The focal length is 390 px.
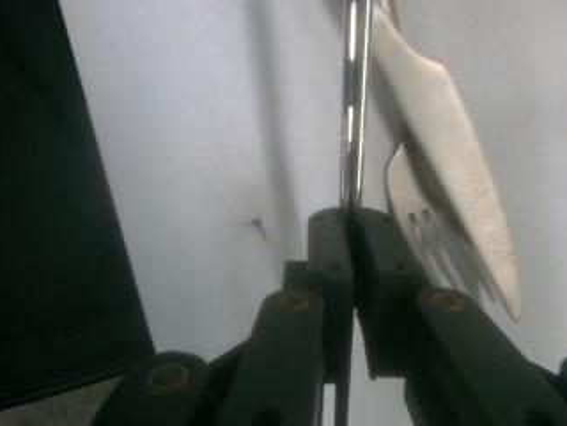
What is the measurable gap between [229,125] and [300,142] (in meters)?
0.026

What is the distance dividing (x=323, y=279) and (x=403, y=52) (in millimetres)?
95

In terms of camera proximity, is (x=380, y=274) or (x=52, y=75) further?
(x=52, y=75)

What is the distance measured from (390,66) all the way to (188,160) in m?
0.078

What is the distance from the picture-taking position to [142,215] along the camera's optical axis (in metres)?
0.137

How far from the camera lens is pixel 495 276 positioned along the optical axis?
0.438 ft

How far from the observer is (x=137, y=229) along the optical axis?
0.137 m

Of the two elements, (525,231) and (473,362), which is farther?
(525,231)

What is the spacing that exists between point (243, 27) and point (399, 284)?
4.20 inches

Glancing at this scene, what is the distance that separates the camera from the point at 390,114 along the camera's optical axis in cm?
14.2

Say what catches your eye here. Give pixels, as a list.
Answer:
- thin metal rod (351, 107)

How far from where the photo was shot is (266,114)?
0.452 feet

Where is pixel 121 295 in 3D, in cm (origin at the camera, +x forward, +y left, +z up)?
(23.1, 9.3, -4.8)

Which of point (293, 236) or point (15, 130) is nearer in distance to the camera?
point (293, 236)

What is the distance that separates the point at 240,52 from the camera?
0.443 ft

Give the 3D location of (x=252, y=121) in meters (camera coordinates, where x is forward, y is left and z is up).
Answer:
(0.138, 0.011, 0.032)

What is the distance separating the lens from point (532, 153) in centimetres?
14.8

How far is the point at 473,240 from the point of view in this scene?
13.4 centimetres
